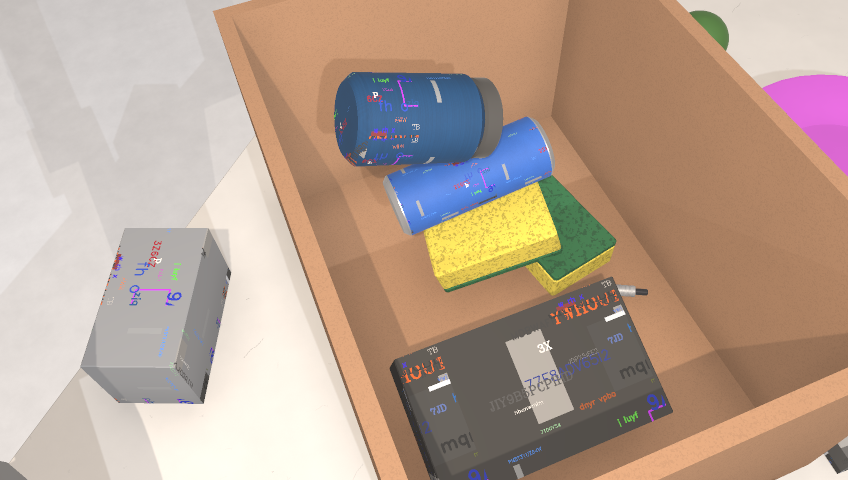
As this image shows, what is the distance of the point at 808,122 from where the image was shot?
0.705m

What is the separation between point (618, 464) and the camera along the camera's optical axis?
20.72 inches

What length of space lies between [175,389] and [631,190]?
41.2cm

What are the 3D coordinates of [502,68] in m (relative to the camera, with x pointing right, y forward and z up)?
(0.072, 0.644, 0.156)

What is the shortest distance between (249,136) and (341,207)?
106.3cm

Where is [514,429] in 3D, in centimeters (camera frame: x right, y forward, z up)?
(6.1, 47.3, -12.7)

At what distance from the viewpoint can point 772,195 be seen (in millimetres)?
445

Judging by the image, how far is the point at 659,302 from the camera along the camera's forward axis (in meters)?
0.601

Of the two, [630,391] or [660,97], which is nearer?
[630,391]

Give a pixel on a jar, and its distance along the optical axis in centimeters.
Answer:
(416,118), 48.3 centimeters

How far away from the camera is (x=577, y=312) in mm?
497

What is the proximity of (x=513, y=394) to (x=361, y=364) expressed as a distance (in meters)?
0.168

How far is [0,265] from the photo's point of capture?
1.481 m

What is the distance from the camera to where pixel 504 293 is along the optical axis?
61.2cm

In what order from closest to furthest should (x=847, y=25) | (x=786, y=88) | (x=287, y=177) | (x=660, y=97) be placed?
(x=287, y=177)
(x=660, y=97)
(x=786, y=88)
(x=847, y=25)

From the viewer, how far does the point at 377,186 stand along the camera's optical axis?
2.244 feet

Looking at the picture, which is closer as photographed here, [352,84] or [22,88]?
[352,84]

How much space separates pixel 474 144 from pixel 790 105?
1.282ft
